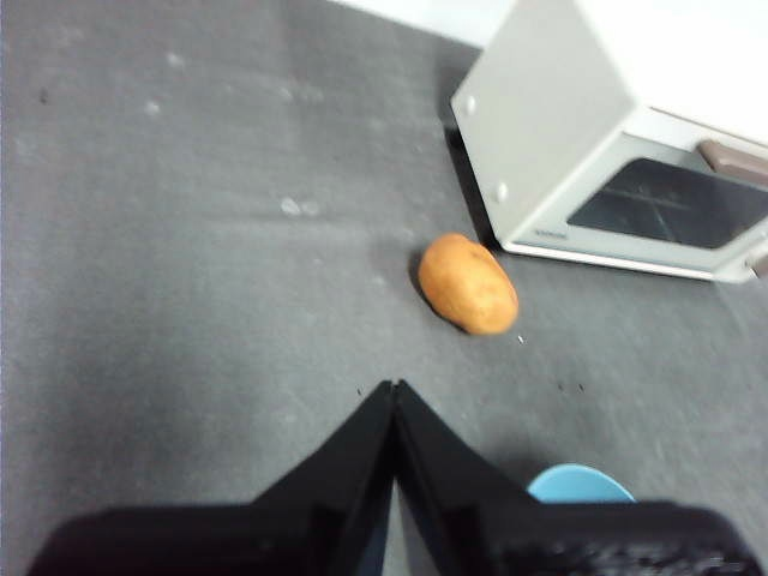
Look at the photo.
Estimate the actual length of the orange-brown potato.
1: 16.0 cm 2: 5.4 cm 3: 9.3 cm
3
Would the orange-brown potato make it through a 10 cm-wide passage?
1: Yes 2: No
1
